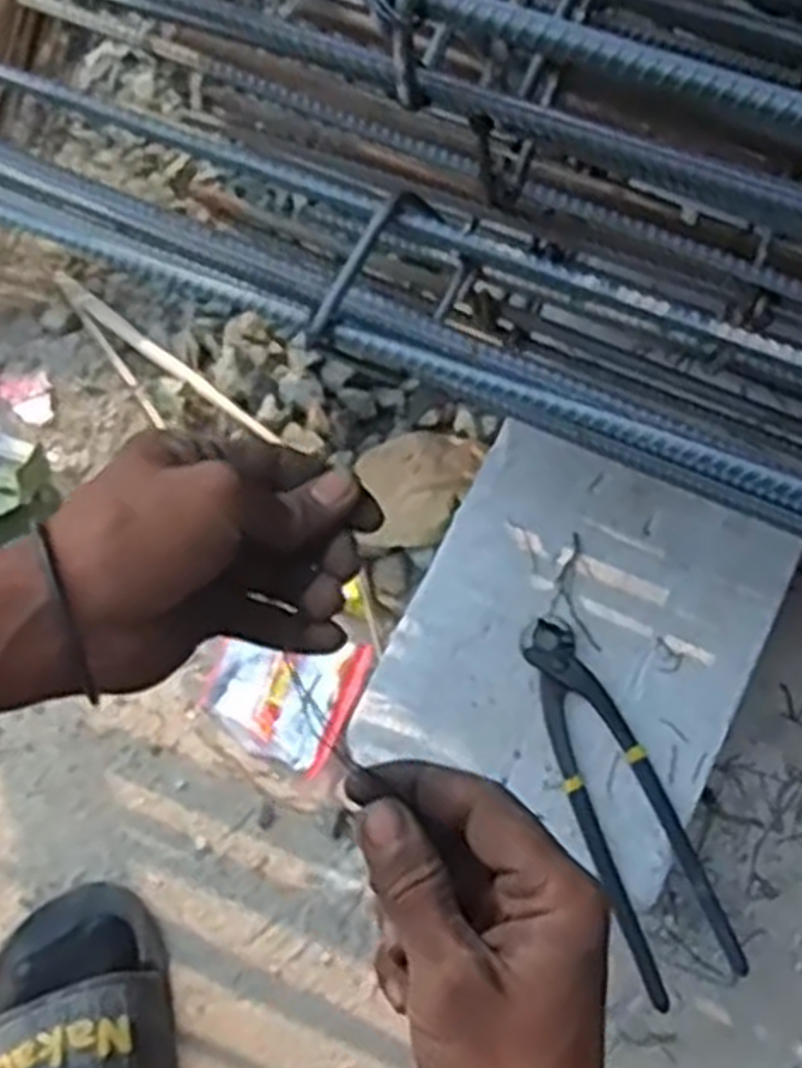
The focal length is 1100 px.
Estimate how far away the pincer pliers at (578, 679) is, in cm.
61.3
